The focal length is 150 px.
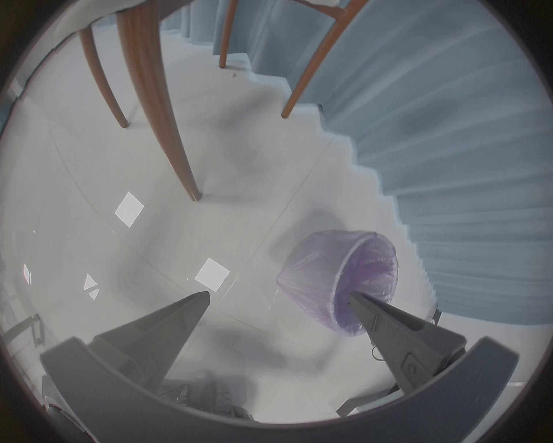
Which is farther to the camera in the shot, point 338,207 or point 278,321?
point 338,207

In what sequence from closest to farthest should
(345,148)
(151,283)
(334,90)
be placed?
(151,283)
(334,90)
(345,148)

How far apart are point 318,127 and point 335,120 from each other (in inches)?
3.42

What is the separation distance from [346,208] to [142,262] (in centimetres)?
71.7

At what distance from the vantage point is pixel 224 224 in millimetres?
405

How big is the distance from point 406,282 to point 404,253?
0.227 meters

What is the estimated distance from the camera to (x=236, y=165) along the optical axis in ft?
1.379

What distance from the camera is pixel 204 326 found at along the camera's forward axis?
368mm

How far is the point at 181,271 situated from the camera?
359mm

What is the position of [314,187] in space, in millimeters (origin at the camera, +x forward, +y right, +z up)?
(511, 136, 123)

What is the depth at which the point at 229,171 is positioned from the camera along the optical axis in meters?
0.413

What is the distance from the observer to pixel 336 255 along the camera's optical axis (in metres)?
0.267

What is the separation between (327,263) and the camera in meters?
0.270

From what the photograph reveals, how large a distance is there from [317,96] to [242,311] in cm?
79.3

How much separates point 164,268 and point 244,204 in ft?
0.965

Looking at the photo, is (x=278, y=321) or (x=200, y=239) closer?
(x=200, y=239)

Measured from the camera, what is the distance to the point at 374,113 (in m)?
0.387

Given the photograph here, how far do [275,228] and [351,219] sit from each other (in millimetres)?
328

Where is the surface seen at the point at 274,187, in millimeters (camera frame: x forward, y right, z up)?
(458, -7, 109)

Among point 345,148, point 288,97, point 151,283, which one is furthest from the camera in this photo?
point 345,148

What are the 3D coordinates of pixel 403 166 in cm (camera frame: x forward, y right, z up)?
(49.2, 54.0, 23.7)

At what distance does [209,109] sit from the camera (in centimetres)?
39.1
